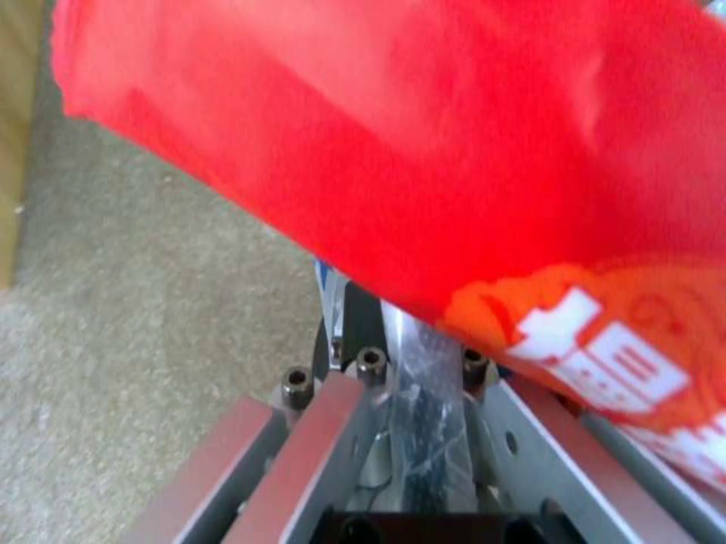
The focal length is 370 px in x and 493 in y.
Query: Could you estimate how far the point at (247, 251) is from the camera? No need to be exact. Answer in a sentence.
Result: The image puts the point at (247, 251) at a depth of 42 centimetres.
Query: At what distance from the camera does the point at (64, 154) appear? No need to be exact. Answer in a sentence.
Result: The estimated depth of the point at (64, 154) from the camera is 41 centimetres.
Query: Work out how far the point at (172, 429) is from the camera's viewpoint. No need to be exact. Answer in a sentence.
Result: The point at (172, 429) has a depth from the camera of 36 centimetres.
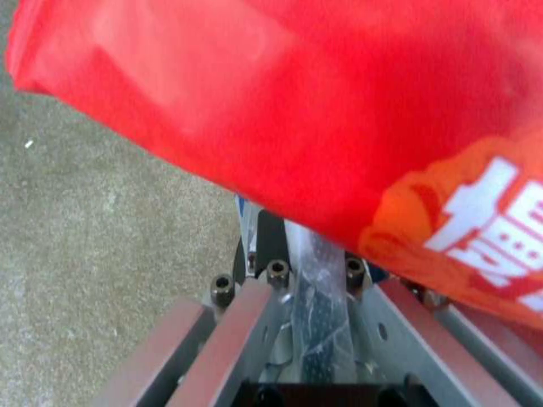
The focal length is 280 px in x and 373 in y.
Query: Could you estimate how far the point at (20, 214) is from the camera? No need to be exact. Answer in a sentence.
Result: The image puts the point at (20, 214) at a depth of 41 centimetres.
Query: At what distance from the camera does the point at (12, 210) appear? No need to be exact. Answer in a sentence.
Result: The estimated depth of the point at (12, 210) from the camera is 41 centimetres.
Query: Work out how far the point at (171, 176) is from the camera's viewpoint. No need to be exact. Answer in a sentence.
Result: The point at (171, 176) has a depth from the camera of 47 centimetres.
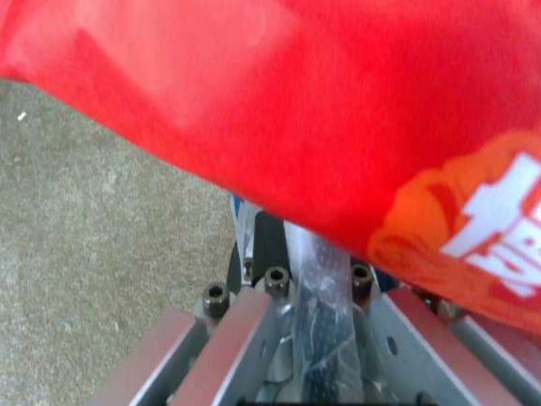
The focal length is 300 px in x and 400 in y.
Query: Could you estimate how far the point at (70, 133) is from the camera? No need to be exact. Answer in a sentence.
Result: The image puts the point at (70, 133) at a depth of 44 centimetres.
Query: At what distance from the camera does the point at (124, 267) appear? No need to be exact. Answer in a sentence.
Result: The estimated depth of the point at (124, 267) from the camera is 40 centimetres.
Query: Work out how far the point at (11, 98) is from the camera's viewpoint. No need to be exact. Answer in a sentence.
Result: The point at (11, 98) has a depth from the camera of 43 centimetres.
